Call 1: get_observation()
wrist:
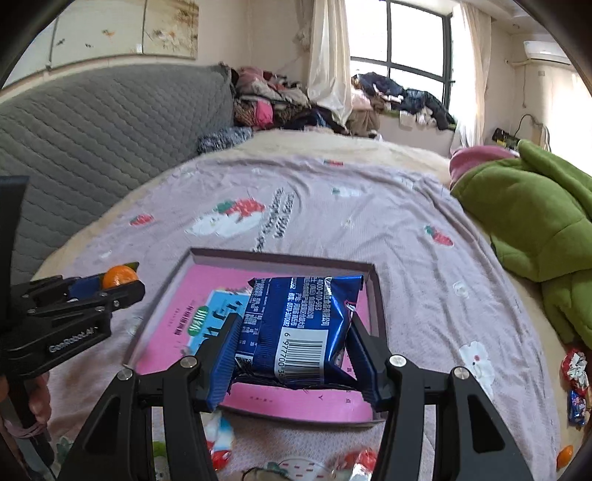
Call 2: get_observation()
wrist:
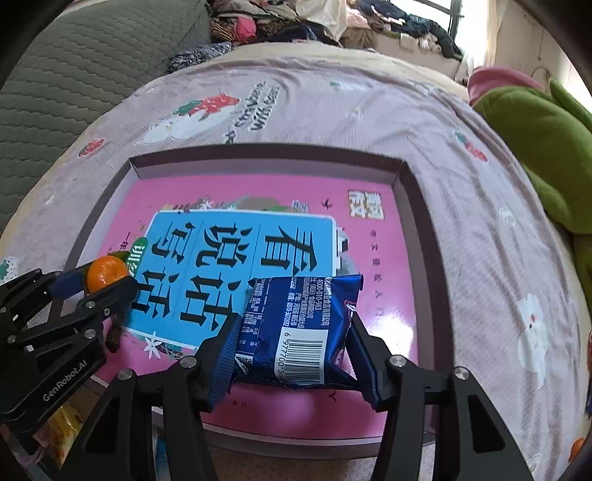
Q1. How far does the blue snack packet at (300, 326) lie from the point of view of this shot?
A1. ~10.0 cm.

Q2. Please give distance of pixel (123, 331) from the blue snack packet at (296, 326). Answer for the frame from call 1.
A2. ~29.8 cm.

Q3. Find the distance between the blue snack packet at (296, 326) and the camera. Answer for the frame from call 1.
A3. ~10.1 cm.

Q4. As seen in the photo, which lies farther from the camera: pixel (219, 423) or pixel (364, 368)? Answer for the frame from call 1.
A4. Pixel (219, 423).

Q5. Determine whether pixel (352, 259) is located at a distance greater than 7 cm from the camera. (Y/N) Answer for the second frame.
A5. Y.

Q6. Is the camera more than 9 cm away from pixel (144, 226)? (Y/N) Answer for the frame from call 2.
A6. Y.

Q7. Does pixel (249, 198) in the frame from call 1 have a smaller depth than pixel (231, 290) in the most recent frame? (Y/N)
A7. N.

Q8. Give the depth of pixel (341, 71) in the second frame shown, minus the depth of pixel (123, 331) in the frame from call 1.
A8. 16.2 cm.

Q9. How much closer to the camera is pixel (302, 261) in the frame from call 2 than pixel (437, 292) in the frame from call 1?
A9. 15.1 cm.

